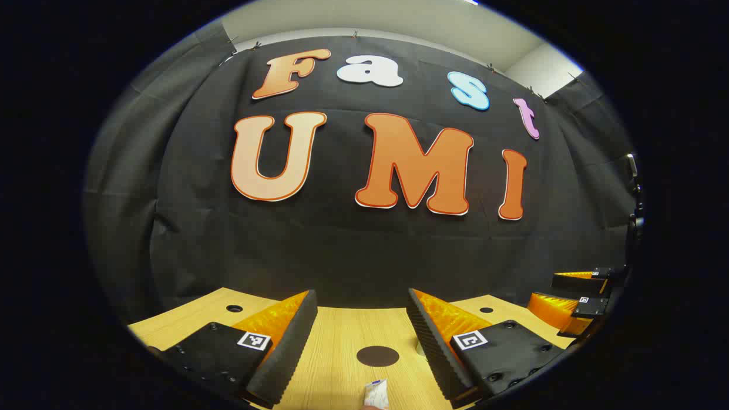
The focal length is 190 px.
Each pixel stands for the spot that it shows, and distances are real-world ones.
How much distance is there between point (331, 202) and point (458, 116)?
1.665 ft

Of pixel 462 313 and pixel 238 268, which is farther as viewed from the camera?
pixel 238 268

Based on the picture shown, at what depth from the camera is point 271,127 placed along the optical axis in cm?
45.3

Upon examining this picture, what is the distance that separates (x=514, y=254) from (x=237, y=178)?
1.006 metres

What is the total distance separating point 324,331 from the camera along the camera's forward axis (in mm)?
383

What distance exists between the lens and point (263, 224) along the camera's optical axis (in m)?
0.449

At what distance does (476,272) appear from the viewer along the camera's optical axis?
55.3 cm

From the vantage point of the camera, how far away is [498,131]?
0.519 metres

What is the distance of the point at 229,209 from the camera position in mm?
438

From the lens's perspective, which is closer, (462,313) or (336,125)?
(462,313)

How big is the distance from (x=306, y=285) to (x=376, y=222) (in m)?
0.284

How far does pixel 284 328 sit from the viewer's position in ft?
0.246

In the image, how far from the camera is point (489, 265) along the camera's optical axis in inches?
22.02

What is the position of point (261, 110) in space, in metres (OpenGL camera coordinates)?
(-0.314, 0.335, -0.449)

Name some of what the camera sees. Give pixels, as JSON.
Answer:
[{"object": "toothpaste tube", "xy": [376, 394]}, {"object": "wooden desktop", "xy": [337, 372]}, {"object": "dark round coaster", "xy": [378, 356]}]

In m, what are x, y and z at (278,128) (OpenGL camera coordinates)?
(-0.243, 0.250, -0.454)

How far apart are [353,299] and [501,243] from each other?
573mm
